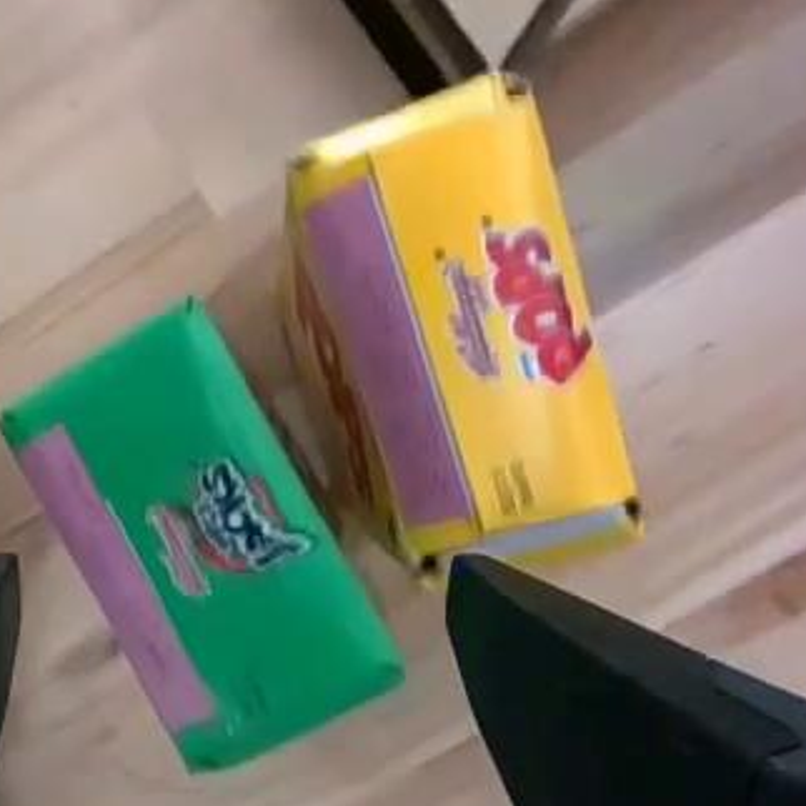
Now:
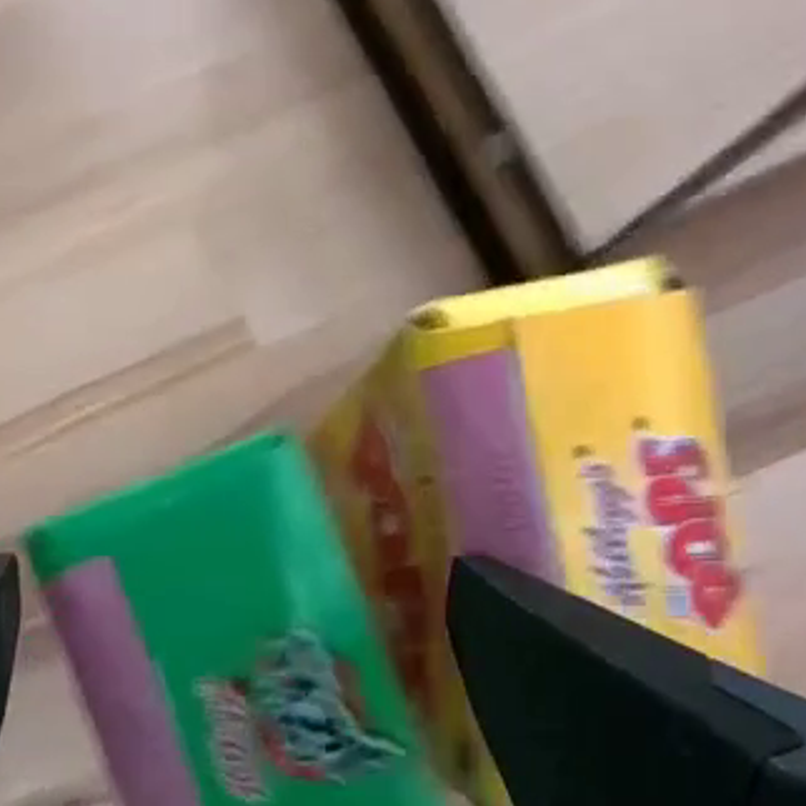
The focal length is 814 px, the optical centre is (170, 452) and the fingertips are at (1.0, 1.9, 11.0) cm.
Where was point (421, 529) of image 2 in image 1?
[342, 350]
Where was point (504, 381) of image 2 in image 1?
[371, 204]
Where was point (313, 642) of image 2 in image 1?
[228, 465]
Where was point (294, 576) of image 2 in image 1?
[216, 417]
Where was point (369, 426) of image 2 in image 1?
[300, 271]
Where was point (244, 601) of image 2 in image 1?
[175, 443]
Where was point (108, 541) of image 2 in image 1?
[61, 411]
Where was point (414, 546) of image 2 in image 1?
[342, 367]
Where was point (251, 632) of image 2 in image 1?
[184, 466]
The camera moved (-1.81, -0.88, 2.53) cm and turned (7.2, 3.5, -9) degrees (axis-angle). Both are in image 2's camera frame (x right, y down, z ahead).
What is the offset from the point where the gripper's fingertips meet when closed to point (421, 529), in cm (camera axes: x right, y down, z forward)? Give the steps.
Match in image 1: (342, 350)
Lens distortion: small
Corrected for the turn = (342, 350) rotated by (-7.2, -3.5, 9) degrees = (296, 477)
Shift in x = 296 - 421 = -125 px
Pixels from centre = 296 - 170 = 126 px
Depth = (focal length * move right - pixels from centre * move ahead) / shift = (814 * (-1.81) - 126 * 2.53) / (-125) = (-1473.34 - 318.78) / (-125) = -1792.12 / (-125) = 14.3 cm
Right of the camera = (x - centre x) * depth / focal length = (421 - 170) * 14.3 / 814 = 4.4 cm
Down from the camera = (y - centre y) * depth / focal length = (529 - 452) * 14.3 / 814 = 1.4 cm
Offset = (right, down, depth) - fingertips = (4.4, 1.4, 14.3) - (1.0, 1.9, 11.0) = (3.4, -0.5, 3.3) cm
If I closed now, would that point be between the fingertips? no
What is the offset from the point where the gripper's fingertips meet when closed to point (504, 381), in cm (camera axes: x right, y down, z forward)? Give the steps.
Match in image 1: (371, 204)
Lens distortion: small
Corrected for the turn = (371, 204) rotated by (-7.2, -3.5, 9) degrees = (341, 343)
Shift in x = 341 - 504 = -163 px
Pixels from centre = 341 - 170 = 171 px
Depth = (focal length * move right - pixels from centre * move ahead) / shift = (814 * (-1.81) - 171 * 2.53) / (-163) = (-1473.34 - 432.63) / (-163) = -1905.97 / (-163) = 11.7 cm
Right of the camera = (x - centre x) * depth / focal length = (504 - 170) * 11.7 / 814 = 4.8 cm
Down from the camera = (y - centre y) * depth / focal length = (381 - 452) * 11.7 / 814 = -1.0 cm
Offset = (right, down, depth) - fingertips = (4.8, -1.0, 11.7) - (1.0, 1.9, 11.0) = (3.8, -2.9, 0.7) cm
If I closed now, would that point be between the fingertips? no
